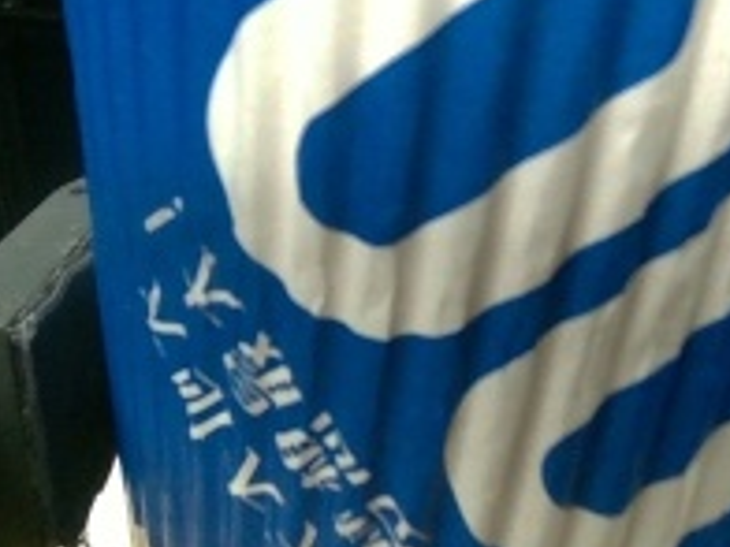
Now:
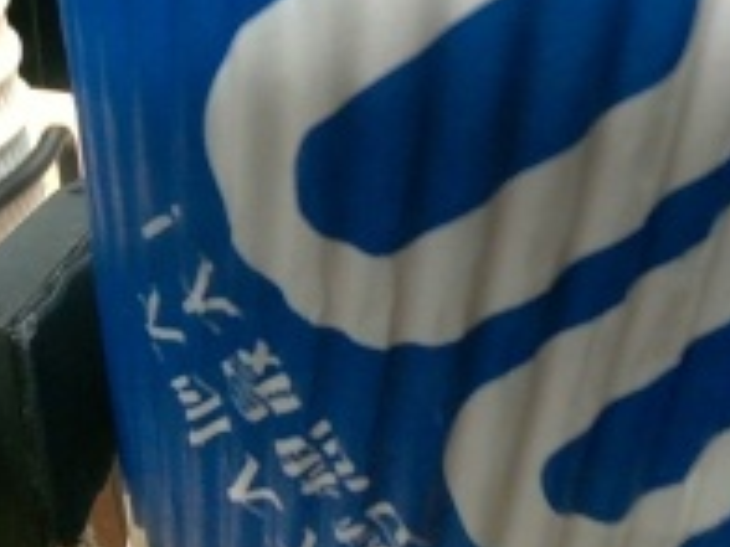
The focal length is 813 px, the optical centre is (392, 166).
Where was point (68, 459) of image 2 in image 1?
on the gripper
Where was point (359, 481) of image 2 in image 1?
moved
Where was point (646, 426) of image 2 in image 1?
on the gripper
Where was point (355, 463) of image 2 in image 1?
moved
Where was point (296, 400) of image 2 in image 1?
moved
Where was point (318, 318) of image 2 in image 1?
moved
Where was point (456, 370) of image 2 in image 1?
moved
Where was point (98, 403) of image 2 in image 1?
on the gripper
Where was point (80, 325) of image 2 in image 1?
on the gripper
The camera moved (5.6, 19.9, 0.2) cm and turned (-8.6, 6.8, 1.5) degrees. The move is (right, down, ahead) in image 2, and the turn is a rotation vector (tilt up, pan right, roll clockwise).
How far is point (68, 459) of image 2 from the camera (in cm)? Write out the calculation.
In image 1: it moves with the camera, so can't triangulate
Depth by eye ≈ 7.2 cm
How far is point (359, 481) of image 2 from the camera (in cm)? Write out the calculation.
In image 1: it moved, so can't triangulate
Depth by eye ≈ 5.5 cm
